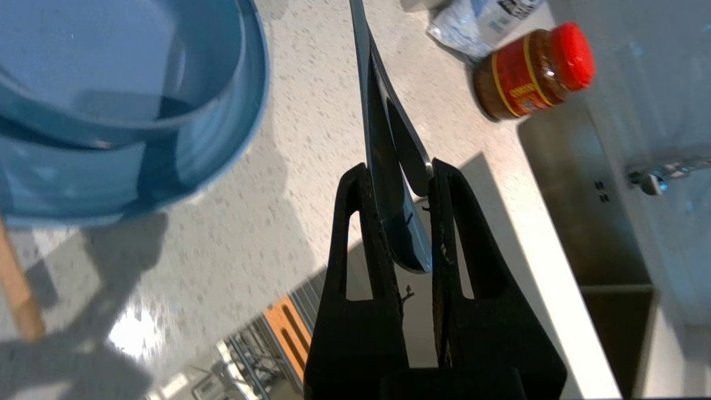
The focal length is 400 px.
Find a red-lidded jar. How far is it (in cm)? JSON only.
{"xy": [533, 68], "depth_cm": 40.2}
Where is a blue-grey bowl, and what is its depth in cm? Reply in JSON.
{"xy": [101, 56], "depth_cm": 20.0}
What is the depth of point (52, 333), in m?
0.161
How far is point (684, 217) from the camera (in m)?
0.838
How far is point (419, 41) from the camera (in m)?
0.388
